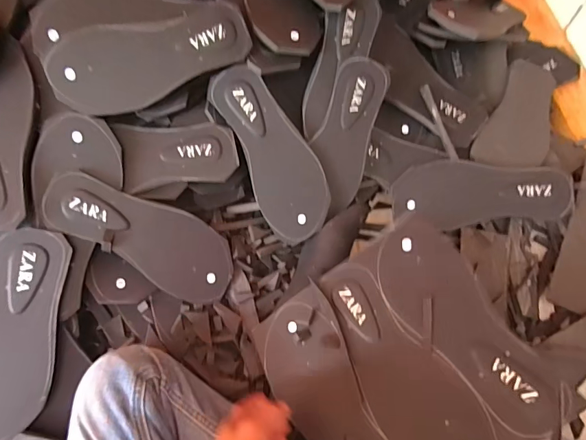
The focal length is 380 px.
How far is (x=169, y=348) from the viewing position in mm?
487

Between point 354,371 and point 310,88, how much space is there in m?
0.382

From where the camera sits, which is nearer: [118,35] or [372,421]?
[372,421]

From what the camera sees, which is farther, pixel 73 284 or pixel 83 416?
pixel 73 284

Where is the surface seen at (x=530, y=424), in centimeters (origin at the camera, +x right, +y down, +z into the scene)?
(22.6, 19.5, 37.7)

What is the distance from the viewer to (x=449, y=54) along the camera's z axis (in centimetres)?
65.8

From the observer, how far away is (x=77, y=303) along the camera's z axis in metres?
0.465

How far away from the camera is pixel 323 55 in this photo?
55.0 centimetres

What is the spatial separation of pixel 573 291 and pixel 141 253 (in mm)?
583

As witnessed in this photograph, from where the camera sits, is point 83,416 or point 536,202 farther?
point 536,202

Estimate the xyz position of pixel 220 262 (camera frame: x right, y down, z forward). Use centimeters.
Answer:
(-9.8, 5.8, 51.7)

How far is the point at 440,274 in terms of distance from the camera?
0.459 meters

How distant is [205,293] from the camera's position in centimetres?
51.2

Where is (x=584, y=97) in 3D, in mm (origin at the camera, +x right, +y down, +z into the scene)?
(498, -209, 678)

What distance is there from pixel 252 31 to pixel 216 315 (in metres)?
0.379

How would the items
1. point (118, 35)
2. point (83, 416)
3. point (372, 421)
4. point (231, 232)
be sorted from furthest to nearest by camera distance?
point (231, 232)
point (118, 35)
point (372, 421)
point (83, 416)

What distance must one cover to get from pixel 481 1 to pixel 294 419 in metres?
0.749

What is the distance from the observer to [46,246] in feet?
1.444

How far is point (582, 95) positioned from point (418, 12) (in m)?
0.324

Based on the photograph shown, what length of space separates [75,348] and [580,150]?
0.782 metres

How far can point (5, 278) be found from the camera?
0.423 meters

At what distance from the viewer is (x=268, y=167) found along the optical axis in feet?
1.745

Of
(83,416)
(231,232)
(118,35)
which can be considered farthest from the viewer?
(231,232)
